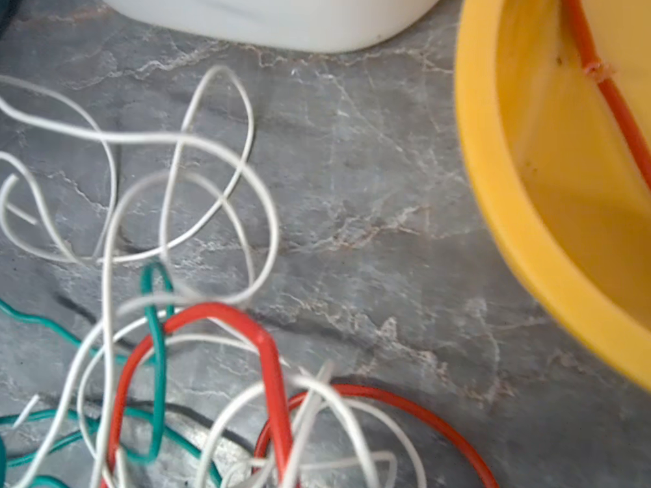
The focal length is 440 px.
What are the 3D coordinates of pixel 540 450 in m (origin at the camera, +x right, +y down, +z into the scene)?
(0.056, 0.052, 0.116)

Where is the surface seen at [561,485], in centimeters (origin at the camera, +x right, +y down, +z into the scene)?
(6.1, 5.9, 11.4)

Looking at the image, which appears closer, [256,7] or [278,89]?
[256,7]

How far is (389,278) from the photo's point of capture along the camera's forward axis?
133mm

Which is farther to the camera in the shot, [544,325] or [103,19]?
[103,19]

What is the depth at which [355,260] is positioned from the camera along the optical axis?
0.447 ft

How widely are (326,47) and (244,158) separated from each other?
0.137ft

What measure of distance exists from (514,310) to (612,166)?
0.139 ft

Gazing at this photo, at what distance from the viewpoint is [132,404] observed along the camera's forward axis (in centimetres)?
14.5

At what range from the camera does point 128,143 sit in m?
0.164

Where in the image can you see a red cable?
[277,401]

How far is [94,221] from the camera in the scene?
0.162 metres

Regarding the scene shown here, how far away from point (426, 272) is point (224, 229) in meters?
0.068

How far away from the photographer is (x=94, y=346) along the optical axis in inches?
5.97

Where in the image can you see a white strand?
(138, 138)

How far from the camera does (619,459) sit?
112mm

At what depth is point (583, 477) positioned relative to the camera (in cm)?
11.3

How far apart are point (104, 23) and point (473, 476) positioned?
0.200 meters

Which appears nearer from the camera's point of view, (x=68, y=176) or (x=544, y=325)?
(x=544, y=325)
